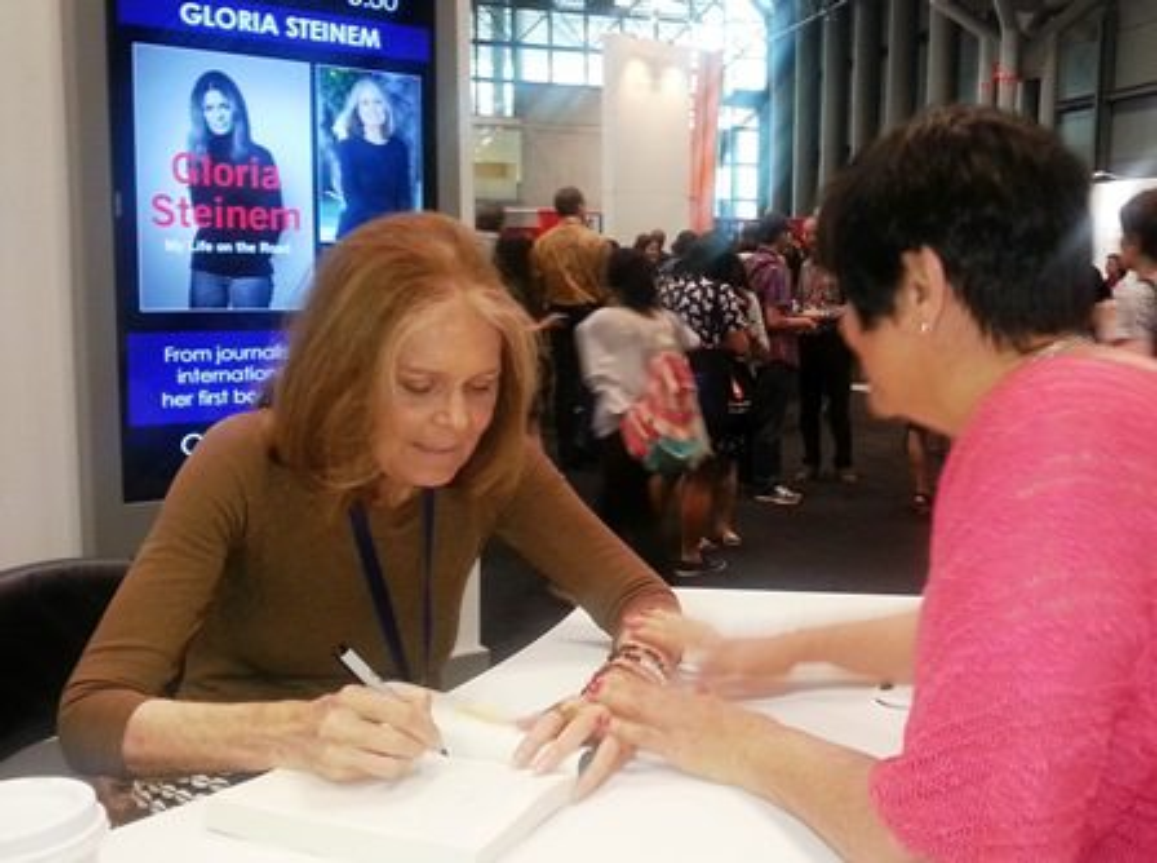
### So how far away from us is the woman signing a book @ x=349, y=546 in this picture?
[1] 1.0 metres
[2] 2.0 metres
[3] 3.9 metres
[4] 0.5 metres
2

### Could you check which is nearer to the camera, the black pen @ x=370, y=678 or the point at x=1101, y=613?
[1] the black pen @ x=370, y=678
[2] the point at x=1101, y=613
2

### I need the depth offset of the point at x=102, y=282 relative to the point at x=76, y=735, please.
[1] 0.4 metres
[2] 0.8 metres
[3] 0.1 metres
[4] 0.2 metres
2

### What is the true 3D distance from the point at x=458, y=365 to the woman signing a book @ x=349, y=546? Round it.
0.2 metres

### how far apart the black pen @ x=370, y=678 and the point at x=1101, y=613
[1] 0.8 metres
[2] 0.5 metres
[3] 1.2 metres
1

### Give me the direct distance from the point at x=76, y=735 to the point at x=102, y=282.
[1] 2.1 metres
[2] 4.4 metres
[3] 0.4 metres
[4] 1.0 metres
4

